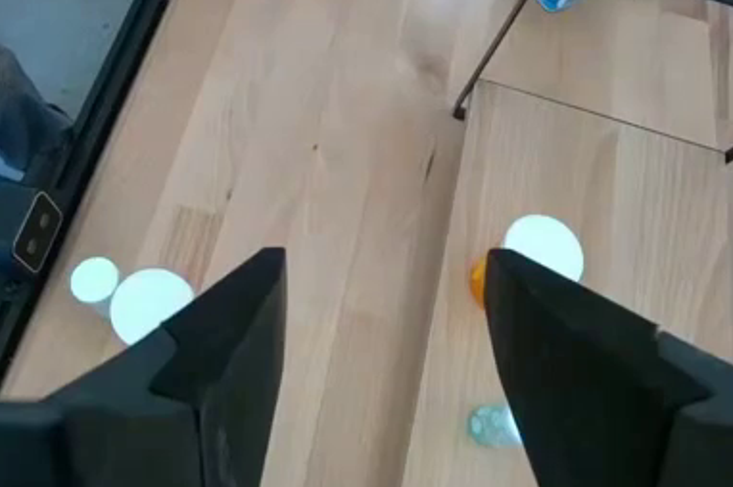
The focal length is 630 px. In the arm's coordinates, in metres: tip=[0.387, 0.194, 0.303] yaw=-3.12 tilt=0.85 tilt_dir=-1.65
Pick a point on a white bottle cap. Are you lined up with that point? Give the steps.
White bottle cap: at (154, 294)
Going straight down, the gripper lands at: (288, 444)
Offset right in the image ≈ -0.080 m
Offset up in the image ≈ 0.071 m
Image right, in the arm's axes = (cos(yaw), sin(yaw)) = (cos(-3.12), sin(-3.12)) = (-1.000, -0.022)
Image up, in the arm's axes = (-sin(yaw), cos(yaw)) = (0.022, -1.000)
Move = offset right × image right + offset up × image up = -0.080 × (-1.000, -0.022) + 0.071 × (0.022, -1.000) = (0.082, -0.069) m
Target = tip + move = (0.387, 0.194) + (0.082, -0.069) = (0.469, 0.125) m
Distance to move = √(0.082² + (-0.069)²) = 0.107 m
Lined up (within 0.02 m)? 0.107 ≥ 0.02, so no
